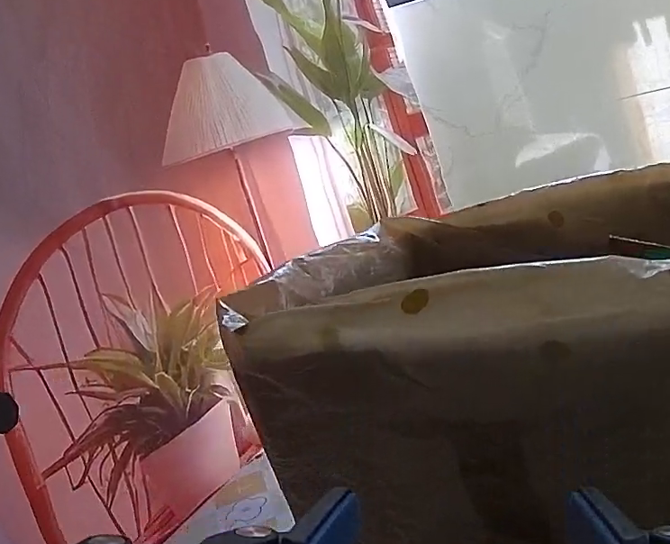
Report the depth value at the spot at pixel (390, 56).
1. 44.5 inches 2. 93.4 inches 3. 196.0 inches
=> 1
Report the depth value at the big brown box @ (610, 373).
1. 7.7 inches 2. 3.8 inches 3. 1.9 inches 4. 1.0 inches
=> 1
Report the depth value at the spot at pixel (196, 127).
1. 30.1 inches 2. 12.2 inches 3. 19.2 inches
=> 1
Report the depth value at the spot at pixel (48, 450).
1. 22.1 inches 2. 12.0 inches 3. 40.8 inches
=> 1
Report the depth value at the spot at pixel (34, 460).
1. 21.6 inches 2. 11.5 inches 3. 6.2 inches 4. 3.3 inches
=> 1
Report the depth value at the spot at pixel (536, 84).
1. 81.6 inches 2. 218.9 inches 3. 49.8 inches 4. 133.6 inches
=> 3
